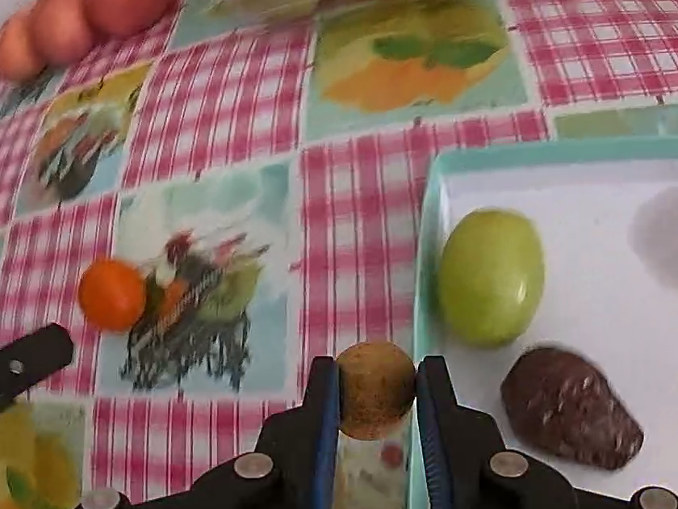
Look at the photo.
If you kept only the pixel columns with index below width / 2, would the smooth green apple still be visible?

no

Of the small round tan fruit seen at (374, 388) or the smooth green apple, which one would someone be wrong to call the one on the left in this photo?

the smooth green apple

A scan reads the image's pixels row by row starting from the top. Which does it reach first, the smooth green apple or the small round tan fruit seen at (374, 388)?

the smooth green apple

